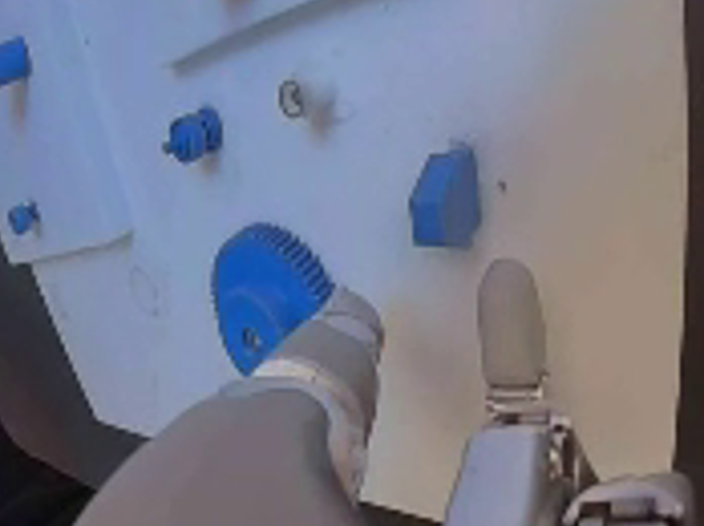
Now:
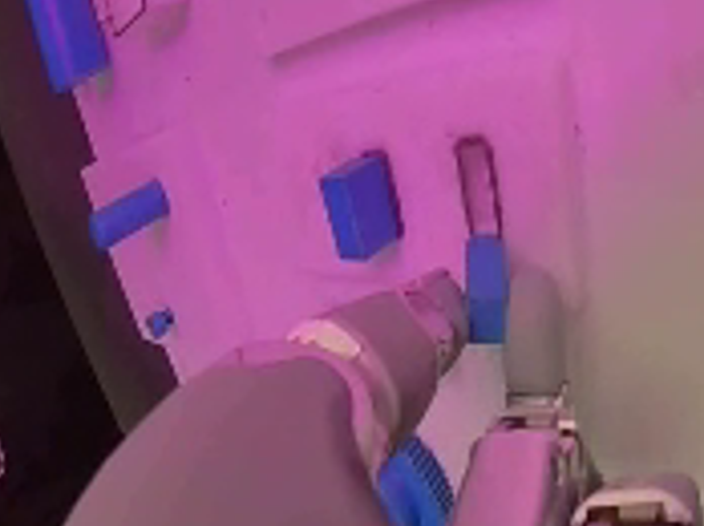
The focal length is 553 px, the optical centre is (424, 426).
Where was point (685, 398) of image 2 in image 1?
[589, 36]
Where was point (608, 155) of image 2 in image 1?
out of view
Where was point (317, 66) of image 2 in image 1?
out of view
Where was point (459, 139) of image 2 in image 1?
out of view
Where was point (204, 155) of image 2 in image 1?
out of view
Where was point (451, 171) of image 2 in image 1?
out of view
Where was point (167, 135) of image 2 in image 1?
out of view
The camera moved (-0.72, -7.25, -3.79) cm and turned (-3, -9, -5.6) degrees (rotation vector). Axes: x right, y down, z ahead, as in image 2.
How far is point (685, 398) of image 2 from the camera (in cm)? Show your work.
Same point in image 1: (589, 36)
Lens distortion: too large to triangulate
Depth by eye ≈ 14.7 cm
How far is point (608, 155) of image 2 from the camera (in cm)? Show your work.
Same point in image 1: out of view, so can't triangulate
Depth by eye ≈ 12.7 cm
